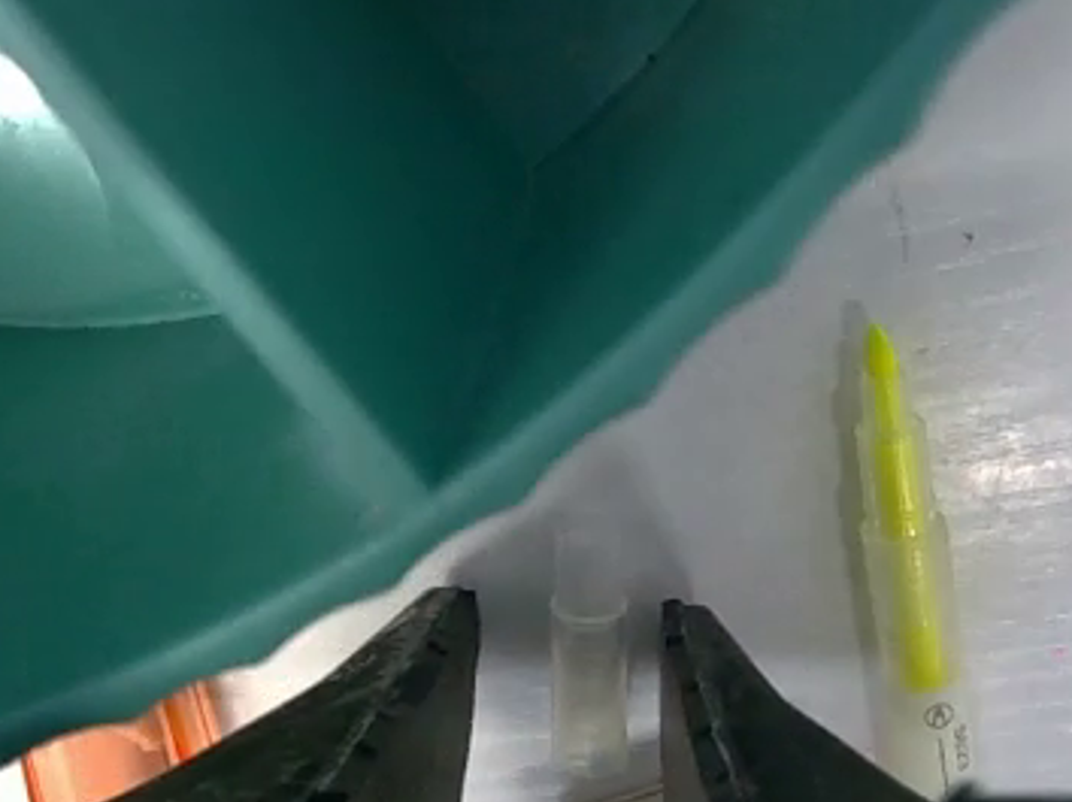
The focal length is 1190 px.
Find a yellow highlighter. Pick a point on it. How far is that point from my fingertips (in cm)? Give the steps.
Where the fingertips would meet: pixel (560, 625), depth ≈ 14.9 cm
Yellow highlighter: pixel (928, 739), depth ≈ 15.8 cm
Forward = object depth − fingertip depth = 15.8 − 14.9 = 0.9 cm
Right of the fingertips ≈ 4.9 cm
Down from the fingertips ≈ 1.6 cm
Total distance = √(forward² + right² + down²) = √(0.9² + 4.9² + 1.6²) = 5.2 cm
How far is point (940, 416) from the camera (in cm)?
14.0
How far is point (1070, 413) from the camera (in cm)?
14.0
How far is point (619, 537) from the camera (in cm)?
14.6
